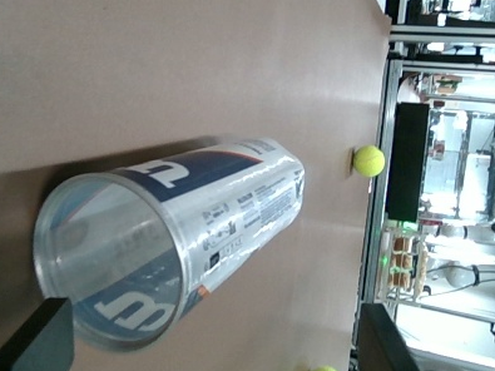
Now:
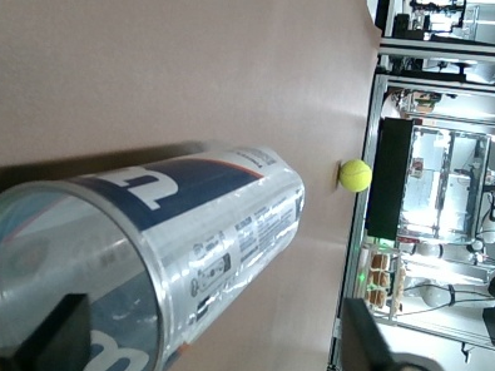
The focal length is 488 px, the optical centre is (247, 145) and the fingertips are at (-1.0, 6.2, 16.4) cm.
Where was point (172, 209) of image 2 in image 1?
[184, 188]
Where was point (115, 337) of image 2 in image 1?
[151, 296]
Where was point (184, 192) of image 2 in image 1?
[194, 175]
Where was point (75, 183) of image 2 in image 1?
[114, 173]
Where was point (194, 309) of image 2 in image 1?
[207, 261]
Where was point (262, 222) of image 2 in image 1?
[262, 197]
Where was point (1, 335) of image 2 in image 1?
[63, 288]
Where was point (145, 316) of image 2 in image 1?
[170, 279]
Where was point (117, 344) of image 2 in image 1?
[153, 300]
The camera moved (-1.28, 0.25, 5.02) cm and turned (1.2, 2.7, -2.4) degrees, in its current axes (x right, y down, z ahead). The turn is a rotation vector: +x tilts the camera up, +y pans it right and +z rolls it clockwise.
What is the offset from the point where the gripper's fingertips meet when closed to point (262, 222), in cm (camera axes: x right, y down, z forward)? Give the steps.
Same point in image 1: (262, 197)
Lens distortion: small
Without the rotation = (262, 197) rotated by (-1.2, -2.7, 2.4) degrees = (237, 207)
Parallax in x = 237 - 262 = -25 px
Pixels from centre = 237 - 247 = -10 px
Depth = (focal length * move right - pixels from centre * move ahead) / parallax = (488 * (-1.28) - (-10) * 5.02) / (-25) = (-624.64 - (-50.2)) / (-25) = -574.44 / (-25) = 23.0 cm
Right of the camera = (x - centre x) * depth / focal length = (262 - 247) * 23.0 / 488 = 0.7 cm
Down from the camera = (y - centre y) * depth / focal length = (222 - 145) * 23.0 / 488 = 3.6 cm
Offset = (right, down, depth) - fingertips = (0.7, 3.6, 23.0) - (-1.0, 6.2, 16.4) = (1.7, -2.6, 6.6) cm
Between the fingers? no
